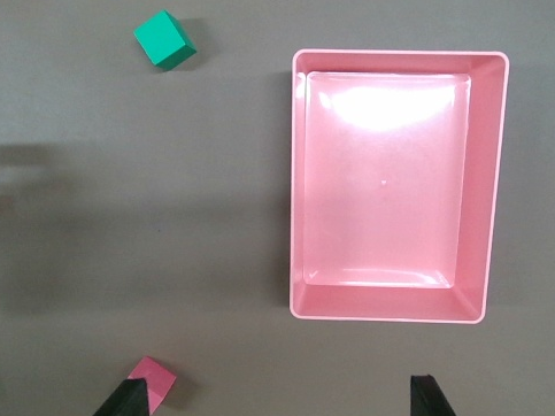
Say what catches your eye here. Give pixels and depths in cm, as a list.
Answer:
- green cube (162, 39): 56.8 cm
- red cube (155, 382): 67.1 cm
- bin (399, 54): 49.4 cm

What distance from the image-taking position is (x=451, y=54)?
48.6 centimetres

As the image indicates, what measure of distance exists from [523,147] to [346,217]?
0.260 meters

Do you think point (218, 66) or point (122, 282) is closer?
point (218, 66)

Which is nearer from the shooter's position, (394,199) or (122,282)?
(394,199)

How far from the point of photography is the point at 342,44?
1.938ft

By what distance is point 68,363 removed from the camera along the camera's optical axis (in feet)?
2.399

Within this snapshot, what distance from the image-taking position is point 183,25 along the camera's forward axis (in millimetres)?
613

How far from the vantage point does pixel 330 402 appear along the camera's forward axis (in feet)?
2.259

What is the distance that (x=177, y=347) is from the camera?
2.305 ft

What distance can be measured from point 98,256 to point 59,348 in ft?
0.575

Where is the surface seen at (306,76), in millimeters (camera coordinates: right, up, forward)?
(39, 175, 596)

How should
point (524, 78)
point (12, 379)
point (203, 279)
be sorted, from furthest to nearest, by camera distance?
1. point (12, 379)
2. point (203, 279)
3. point (524, 78)

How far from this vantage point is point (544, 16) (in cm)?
55.3

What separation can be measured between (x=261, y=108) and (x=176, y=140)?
0.130 m

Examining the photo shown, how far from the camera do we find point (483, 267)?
1.729 ft

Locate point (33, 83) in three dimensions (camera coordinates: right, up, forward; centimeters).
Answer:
(-34.2, 17.5, 65.3)

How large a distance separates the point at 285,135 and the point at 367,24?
18.0cm
